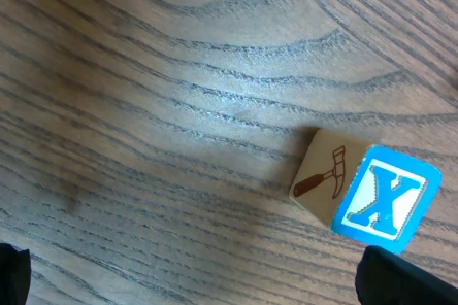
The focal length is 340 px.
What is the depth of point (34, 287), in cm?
13.0
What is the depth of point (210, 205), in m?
0.133
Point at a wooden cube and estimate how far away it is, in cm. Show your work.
Pixel: (363, 187)
Opposite edges: (345, 235), (381, 146)
Size in pixels = √((381 - 345)² + (235 - 146)²) = 96 px
True size ≈ 3.0 cm
Depth = focal length · true size / size in pixels = 340 · 3.0 / 96 = 10.6 cm
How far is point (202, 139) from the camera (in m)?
0.127
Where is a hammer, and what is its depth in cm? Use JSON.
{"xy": [304, 187], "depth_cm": 12.6}
